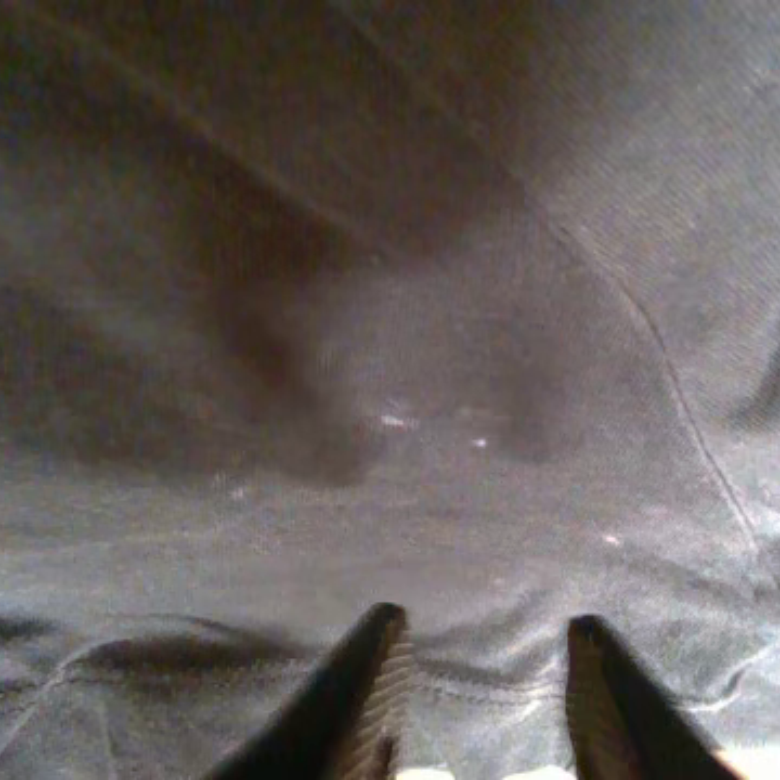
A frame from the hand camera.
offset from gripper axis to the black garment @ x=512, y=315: right 0.004 m and up 0.038 m
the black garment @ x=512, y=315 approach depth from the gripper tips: 0.024 m
